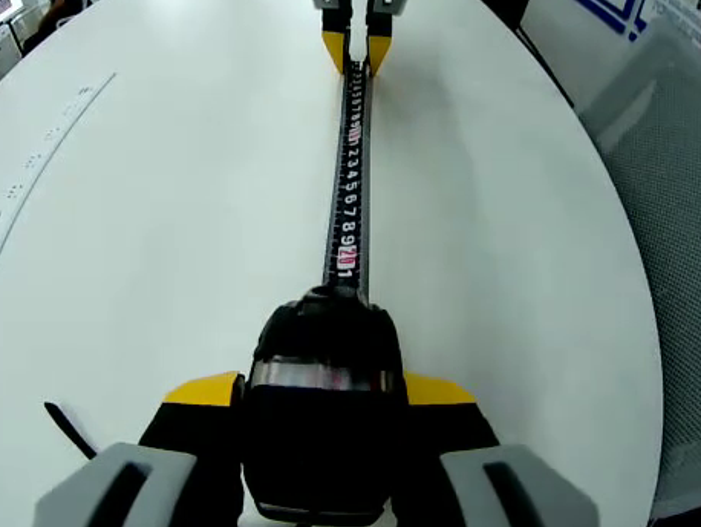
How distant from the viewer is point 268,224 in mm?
195

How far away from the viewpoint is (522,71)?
31.7cm

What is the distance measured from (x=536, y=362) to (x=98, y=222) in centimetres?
30.9

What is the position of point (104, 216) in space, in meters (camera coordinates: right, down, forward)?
(-0.182, -0.030, 0.189)

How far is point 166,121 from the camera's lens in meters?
0.24

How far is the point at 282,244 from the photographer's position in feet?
0.62

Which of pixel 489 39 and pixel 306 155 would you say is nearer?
pixel 306 155

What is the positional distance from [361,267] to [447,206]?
0.08 metres

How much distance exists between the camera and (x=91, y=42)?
14.25 inches

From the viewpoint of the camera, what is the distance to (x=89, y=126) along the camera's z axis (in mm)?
237

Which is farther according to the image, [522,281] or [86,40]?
[86,40]

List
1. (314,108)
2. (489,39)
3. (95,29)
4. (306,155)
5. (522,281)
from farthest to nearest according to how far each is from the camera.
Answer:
(95,29), (489,39), (314,108), (306,155), (522,281)

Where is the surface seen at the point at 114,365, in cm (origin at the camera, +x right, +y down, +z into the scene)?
(-13.6, 6.4, 14.6)

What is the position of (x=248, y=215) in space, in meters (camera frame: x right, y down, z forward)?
(-0.065, -0.030, 0.197)

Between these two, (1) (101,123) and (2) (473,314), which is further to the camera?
(1) (101,123)

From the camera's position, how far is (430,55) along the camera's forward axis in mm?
308

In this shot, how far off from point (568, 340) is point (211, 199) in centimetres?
25.2

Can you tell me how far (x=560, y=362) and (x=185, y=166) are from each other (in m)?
0.29

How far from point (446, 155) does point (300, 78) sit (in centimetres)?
15.7

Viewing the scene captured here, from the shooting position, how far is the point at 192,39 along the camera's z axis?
0.32m

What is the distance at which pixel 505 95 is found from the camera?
28.2cm

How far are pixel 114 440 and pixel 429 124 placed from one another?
1.040ft

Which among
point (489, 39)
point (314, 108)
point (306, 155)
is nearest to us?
point (306, 155)
